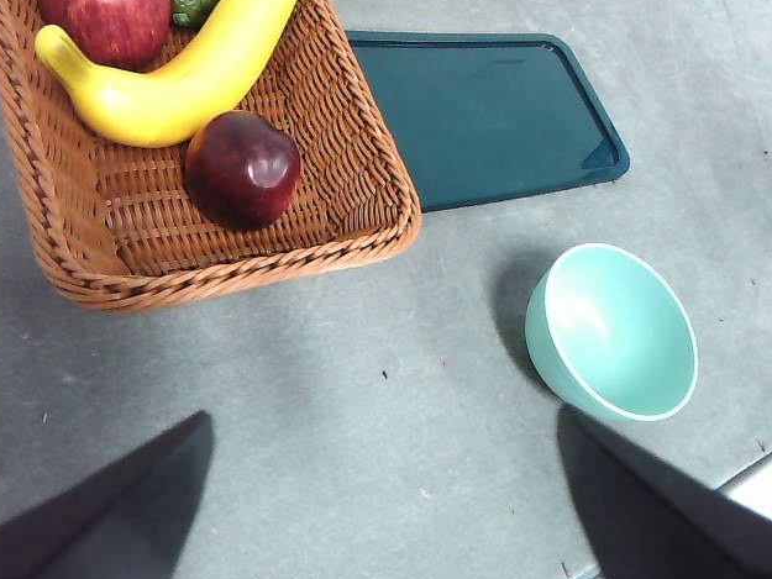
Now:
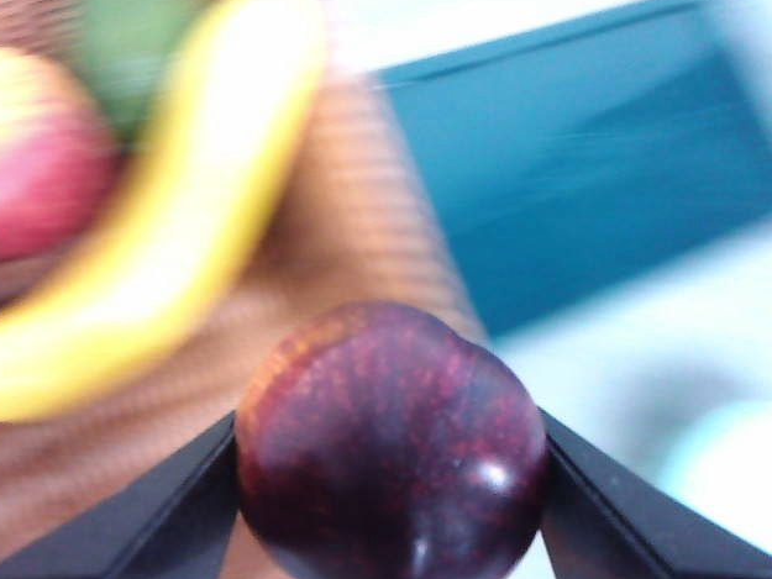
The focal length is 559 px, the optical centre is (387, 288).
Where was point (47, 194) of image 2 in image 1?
[151, 14]
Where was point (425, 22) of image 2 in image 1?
[378, 15]
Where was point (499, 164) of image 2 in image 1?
[421, 104]
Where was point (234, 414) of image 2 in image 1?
moved
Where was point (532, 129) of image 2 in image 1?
[443, 89]
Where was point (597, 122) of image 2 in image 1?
[484, 95]
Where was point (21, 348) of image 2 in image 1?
[129, 86]
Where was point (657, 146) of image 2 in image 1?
[521, 117]
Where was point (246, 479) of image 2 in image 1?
on the gripper
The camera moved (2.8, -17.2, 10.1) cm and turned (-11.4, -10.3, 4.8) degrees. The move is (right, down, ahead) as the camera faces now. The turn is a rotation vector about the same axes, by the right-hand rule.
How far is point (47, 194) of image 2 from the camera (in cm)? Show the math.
Match in image 1: (151, 14)
Lens distortion: small
Corrected for the turn = (151, 14) rotated by (11.4, 10.3, -4.8) degrees = (214, -98)
Shift in y = -98 - 194 = -292 px
Pixels from centre = -98 - 288 = -386 px
Depth = (focal length × move down - pixels from centre × move ahead) / shift = (559 × (-17.2) - (-386) × 10.1) / (-292) = (-9614.8 - (-3898.6)) / (-292) = -5716.2 / (-292) = 19.6 cm
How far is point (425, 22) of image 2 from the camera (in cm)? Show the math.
Match in image 1: (378, 15)
Lens distortion: small
Corrected for the turn = (378, 15) rotated by (11.4, 10.3, -4.8) degrees = (454, -146)
Shift in y = -146 - 22 = -168 px
Pixels from centre = -146 - 288 = -434 px
Depth = (focal length × move down - pixels from centre × move ahead) / shift = (559 × (-17.2) - (-434) × 10.1) / (-168) = (-9614.8 - (-4383.4)) / (-168) = -5231.4 / (-168) = 31.1 cm
